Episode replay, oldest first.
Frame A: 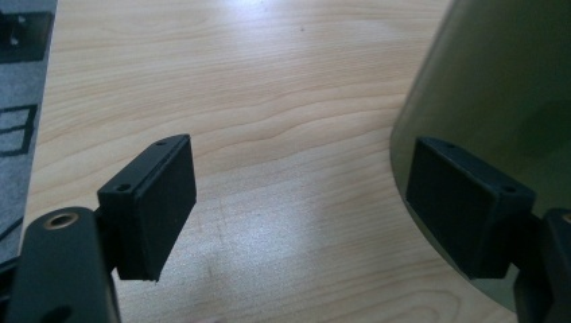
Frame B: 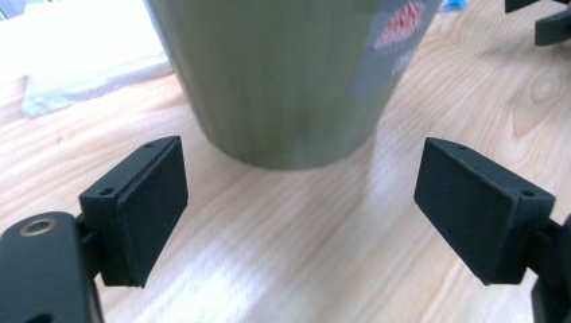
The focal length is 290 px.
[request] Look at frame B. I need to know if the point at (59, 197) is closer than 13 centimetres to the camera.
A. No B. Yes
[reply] A.
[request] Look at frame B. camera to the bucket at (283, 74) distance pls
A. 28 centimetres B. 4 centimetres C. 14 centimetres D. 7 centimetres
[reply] C.
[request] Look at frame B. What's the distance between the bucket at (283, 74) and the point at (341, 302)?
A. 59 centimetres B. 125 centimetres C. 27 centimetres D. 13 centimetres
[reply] D.
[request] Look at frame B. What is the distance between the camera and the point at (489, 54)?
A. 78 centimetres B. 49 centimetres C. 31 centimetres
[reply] C.
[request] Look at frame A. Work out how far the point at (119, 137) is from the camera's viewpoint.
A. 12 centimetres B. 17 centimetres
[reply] B.
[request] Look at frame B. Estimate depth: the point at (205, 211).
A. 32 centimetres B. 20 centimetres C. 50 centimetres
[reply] B.
